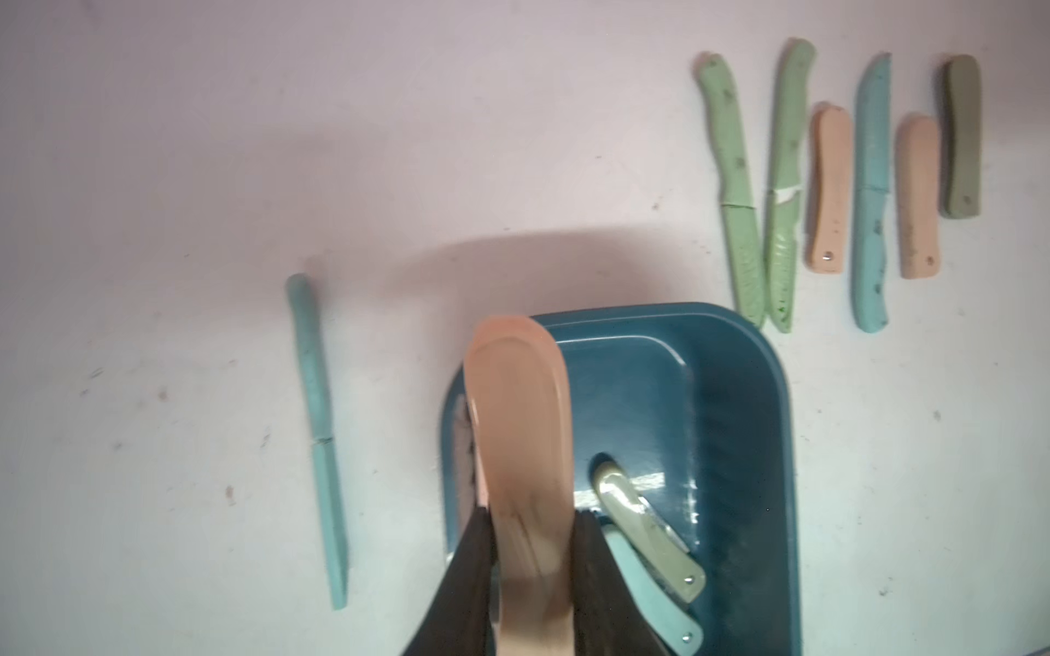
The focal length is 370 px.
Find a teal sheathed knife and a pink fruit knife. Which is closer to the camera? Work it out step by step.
Teal sheathed knife: at (319, 437), depth ≈ 21.0 cm
Pink fruit knife: at (518, 432), depth ≈ 8.3 cm
Comparison: 8.3 < 21.0
Answer: pink fruit knife
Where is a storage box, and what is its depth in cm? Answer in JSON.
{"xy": [730, 398], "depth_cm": 19.8}
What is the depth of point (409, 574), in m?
0.22
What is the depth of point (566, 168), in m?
0.22
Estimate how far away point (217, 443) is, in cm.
20.4
